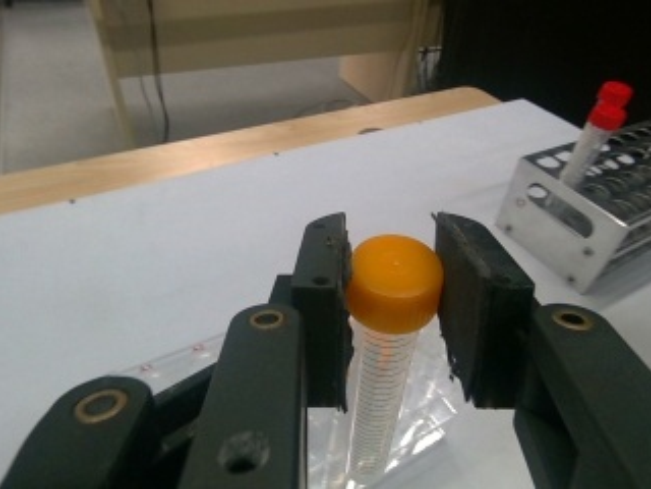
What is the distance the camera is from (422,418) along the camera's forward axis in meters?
0.263

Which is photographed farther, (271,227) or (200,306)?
(271,227)

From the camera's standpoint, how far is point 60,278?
13.03 inches

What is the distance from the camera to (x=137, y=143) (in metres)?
1.705

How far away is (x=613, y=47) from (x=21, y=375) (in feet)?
4.047

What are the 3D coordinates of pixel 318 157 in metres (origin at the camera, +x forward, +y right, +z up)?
(0.476, -0.007, 0.093)

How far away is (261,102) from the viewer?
6.926 ft

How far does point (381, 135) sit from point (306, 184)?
0.458 ft

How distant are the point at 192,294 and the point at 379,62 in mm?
1911

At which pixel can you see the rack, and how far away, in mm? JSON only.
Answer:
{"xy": [424, 402], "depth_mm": 270}

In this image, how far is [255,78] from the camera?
233.6 cm

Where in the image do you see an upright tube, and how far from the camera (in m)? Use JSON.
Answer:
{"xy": [389, 282], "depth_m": 0.097}

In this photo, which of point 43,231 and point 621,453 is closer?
point 621,453

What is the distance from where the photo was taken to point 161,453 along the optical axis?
0.204 ft

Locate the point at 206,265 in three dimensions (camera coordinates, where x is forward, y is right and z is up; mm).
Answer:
(349, -93, -17)

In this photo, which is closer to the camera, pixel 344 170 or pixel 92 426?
pixel 92 426

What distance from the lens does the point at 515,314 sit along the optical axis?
76 millimetres

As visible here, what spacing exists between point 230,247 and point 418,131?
0.956 feet

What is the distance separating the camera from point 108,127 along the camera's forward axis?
186.3cm
